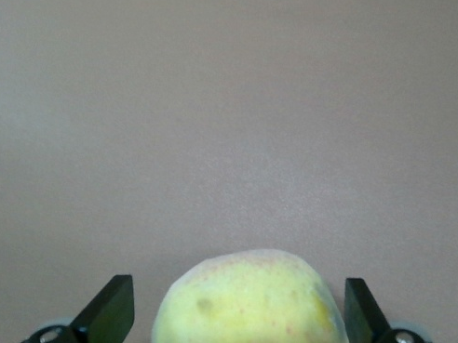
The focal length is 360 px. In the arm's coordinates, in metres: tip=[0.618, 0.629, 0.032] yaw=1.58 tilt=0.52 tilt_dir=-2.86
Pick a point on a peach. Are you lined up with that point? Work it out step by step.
Peach: at (249, 316)
Going straight down, the gripper lands at: (242, 285)
Offset right in the picture ~ 0.007 m
Offset up in the picture ~ -0.012 m
Picture right, in the arm's axes = (cos(yaw), sin(yaw)) = (cos(1.58), sin(1.58)) = (-0.009, 1.000)
Picture up, in the arm's axes = (-sin(yaw), cos(yaw)) = (-1.000, -0.009)
Move = offset right * picture right + offset up * picture up = 0.007 * (-0.009, 1.000) + (-0.012) * (-1.000, -0.009) = (0.012, 0.007) m
Target = tip + move = (0.618, 0.629) + (0.012, 0.007) = (0.630, 0.636) m
Length of the move = sqrt(0.012**2 + 0.007**2) = 0.014 m
Lined up (within 0.02 m)? 0.014 < 0.02, so yes
